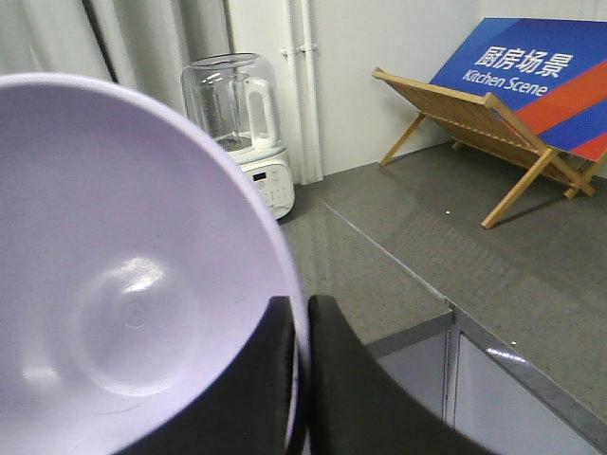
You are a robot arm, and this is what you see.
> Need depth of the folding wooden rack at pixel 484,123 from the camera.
approximately 37.5 inches
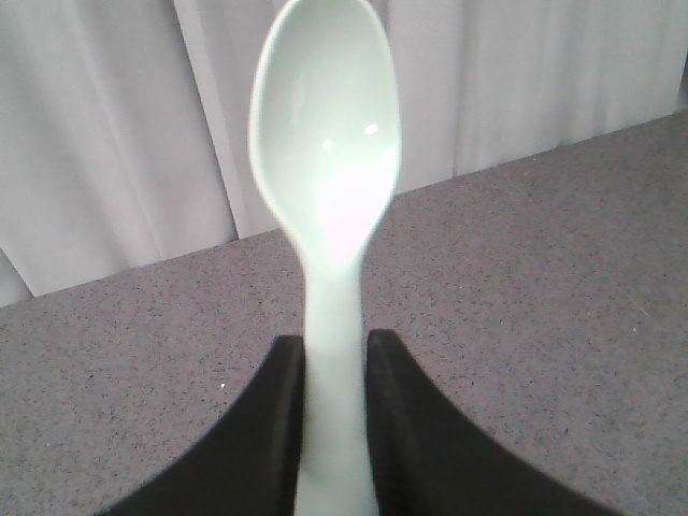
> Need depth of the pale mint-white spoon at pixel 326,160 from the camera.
approximately 5.3 inches
